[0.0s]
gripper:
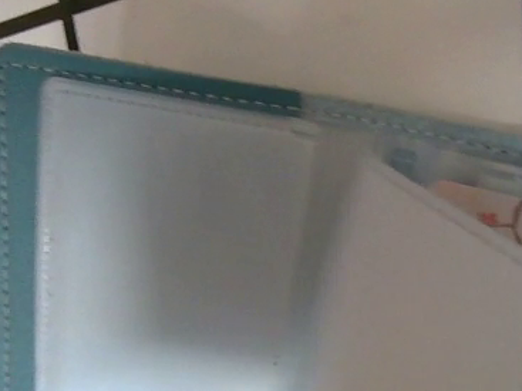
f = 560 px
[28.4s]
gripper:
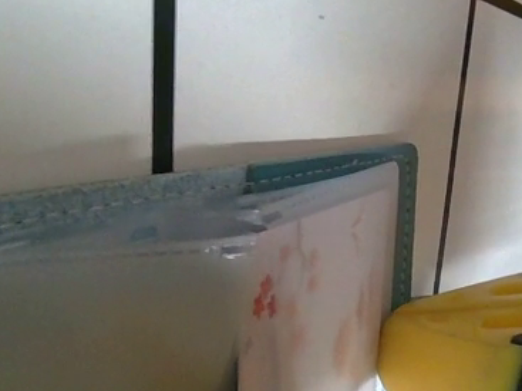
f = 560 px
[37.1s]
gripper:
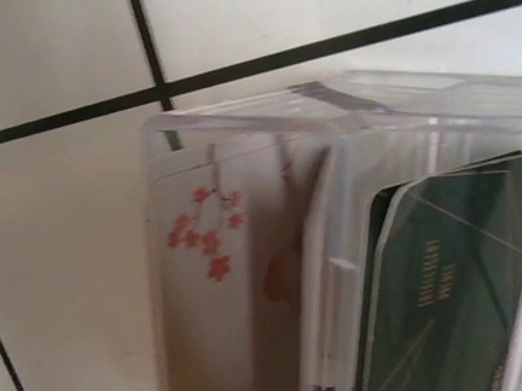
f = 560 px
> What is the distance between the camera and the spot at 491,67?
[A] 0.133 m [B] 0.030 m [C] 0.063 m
A
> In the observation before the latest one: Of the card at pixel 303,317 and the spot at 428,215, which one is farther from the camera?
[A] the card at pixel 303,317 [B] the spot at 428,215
B
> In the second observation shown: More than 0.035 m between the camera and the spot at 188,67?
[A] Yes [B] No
A
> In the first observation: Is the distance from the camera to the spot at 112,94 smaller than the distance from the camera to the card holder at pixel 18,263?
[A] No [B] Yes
B
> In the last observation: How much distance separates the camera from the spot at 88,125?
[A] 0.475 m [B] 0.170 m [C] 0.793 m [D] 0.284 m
B
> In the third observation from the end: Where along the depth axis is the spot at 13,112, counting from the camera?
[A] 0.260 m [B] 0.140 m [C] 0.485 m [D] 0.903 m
B
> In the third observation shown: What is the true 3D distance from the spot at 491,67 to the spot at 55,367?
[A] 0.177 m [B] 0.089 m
A
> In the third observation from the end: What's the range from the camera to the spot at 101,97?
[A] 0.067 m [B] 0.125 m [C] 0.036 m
B
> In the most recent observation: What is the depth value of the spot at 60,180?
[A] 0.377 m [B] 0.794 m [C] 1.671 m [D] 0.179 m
D
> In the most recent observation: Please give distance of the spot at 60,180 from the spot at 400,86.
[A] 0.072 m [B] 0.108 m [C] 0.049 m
B
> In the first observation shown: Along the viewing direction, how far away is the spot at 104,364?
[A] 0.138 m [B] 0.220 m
A
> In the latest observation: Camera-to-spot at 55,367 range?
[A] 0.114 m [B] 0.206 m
B
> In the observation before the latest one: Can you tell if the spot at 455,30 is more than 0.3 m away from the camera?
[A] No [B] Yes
A
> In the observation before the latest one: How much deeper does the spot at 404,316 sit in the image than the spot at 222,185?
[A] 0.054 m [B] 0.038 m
B
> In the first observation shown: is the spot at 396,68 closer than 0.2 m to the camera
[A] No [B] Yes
B
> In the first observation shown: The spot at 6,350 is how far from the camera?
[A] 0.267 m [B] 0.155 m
B
